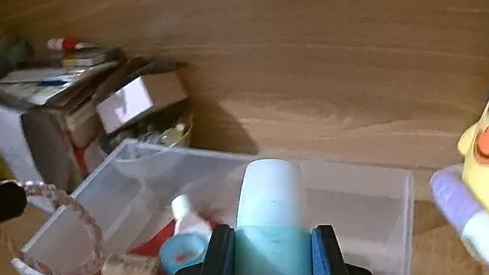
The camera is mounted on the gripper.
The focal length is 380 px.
How wide is the white cap, for grasping purposes?
2.3 cm.
Let me know the depth of the white cap.
12.8 cm.
